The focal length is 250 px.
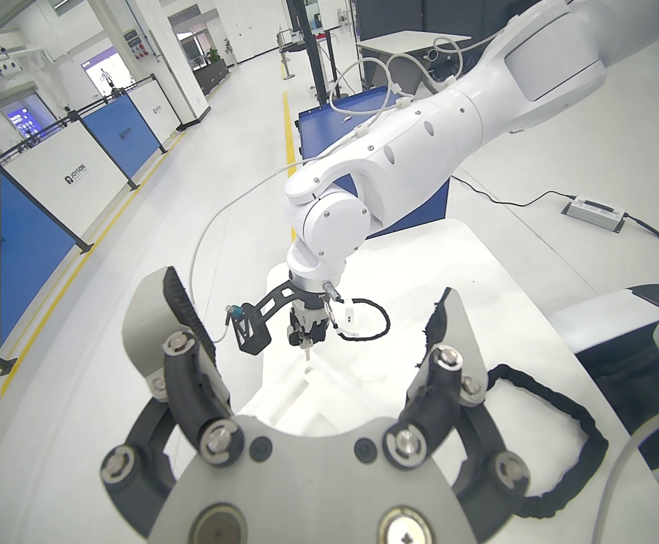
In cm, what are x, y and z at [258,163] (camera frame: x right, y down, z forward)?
(-67.5, -133.4, 288.9)

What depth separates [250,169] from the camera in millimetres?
2832

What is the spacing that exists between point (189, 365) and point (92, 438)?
177.1 cm

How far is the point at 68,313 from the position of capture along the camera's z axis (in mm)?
1974

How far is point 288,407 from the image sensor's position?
463mm

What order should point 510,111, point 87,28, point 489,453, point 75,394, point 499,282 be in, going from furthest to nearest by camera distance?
point 87,28 > point 75,394 > point 499,282 > point 510,111 > point 489,453

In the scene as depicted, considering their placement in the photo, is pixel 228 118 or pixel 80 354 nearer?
pixel 80 354

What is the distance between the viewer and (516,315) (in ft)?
1.591

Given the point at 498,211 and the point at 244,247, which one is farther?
the point at 244,247

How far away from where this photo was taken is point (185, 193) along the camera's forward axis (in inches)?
114.48

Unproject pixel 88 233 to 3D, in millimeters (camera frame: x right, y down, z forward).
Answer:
(-2719, -513, 2810)

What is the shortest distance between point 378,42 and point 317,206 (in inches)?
122.49

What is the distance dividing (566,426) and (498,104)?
46.9 cm

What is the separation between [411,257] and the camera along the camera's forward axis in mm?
661

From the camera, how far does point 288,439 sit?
6.1 cm

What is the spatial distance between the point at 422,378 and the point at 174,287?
0.100 metres

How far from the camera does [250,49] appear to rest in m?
5.745
